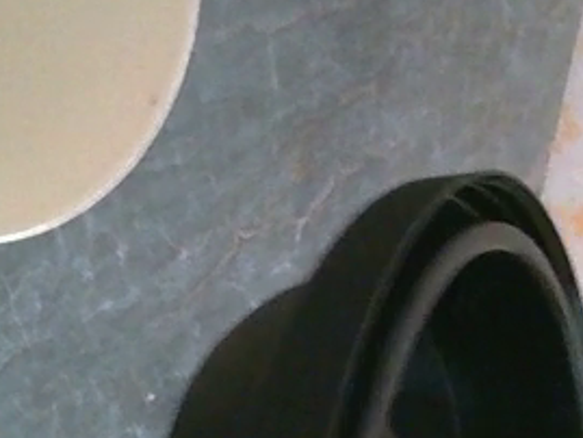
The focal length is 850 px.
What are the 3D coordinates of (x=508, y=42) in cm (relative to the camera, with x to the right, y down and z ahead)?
(14.1, -11.4, 56.4)

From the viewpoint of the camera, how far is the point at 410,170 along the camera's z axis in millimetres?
502

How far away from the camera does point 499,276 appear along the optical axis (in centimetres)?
12.1

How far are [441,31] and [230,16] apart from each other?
179mm

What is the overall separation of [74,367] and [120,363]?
0.078 feet

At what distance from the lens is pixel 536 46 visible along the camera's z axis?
0.602 meters

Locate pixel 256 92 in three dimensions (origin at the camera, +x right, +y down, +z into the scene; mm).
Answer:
(-14, -53, 372)

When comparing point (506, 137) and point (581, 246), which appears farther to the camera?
point (581, 246)

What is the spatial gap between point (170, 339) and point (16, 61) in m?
0.204

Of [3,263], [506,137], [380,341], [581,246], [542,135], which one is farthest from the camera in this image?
[581,246]

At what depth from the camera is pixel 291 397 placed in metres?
0.074

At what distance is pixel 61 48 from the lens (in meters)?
0.178

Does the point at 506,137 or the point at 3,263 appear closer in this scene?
the point at 3,263

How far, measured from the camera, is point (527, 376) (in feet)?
0.435

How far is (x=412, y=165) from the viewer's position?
1.646ft

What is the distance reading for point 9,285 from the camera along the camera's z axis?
0.292 meters

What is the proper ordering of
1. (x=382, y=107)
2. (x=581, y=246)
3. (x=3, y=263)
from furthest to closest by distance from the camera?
(x=581, y=246), (x=382, y=107), (x=3, y=263)

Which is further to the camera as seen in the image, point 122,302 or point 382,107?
point 382,107

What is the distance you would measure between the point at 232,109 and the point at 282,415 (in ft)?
0.970

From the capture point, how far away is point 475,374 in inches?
5.30

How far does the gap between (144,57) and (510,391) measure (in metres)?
0.096

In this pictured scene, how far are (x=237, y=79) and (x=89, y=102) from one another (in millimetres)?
189

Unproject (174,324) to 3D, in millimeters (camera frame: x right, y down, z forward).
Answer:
(-50, 46, 367)
